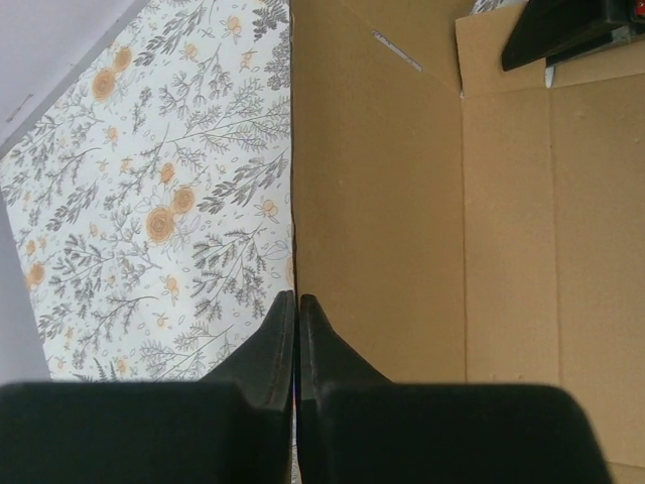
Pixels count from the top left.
camera depth of pixel [459, 226] (meters): 0.316
viewer distance to pixel [159, 235] (meters): 0.456
pixel [409, 410] depth value (meters): 0.033
